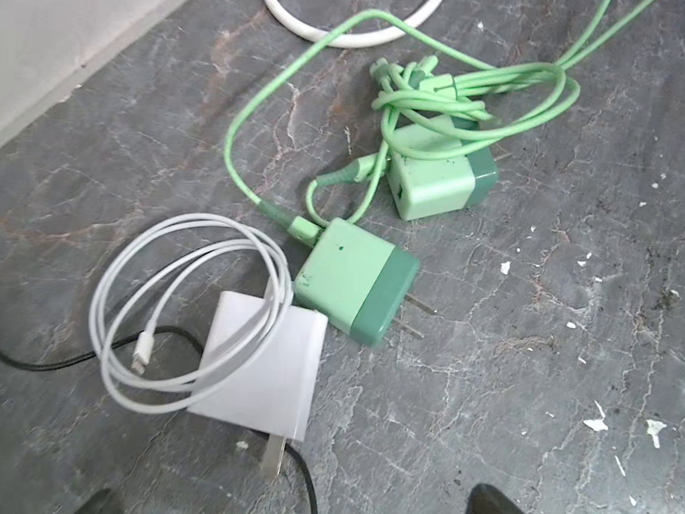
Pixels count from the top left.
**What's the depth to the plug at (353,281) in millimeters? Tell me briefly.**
176 mm from the camera.

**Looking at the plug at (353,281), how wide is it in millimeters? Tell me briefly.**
45 mm or so.

